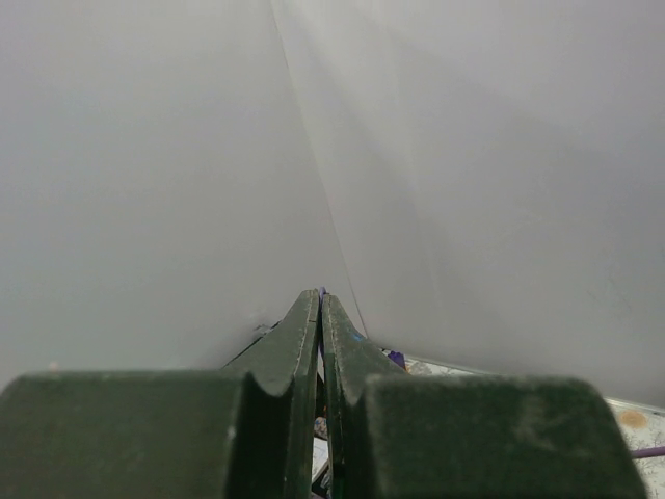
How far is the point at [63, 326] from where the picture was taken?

Roughly 59.0 centimeters

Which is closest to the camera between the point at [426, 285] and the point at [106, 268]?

The point at [106, 268]

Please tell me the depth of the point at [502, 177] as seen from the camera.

Roughly 72.2 centimeters

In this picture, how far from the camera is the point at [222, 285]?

Roughly 79.4 centimeters

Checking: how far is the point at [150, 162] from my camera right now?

Roughly 67.6 centimeters

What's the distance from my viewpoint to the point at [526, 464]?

Roughly 2.9 centimeters

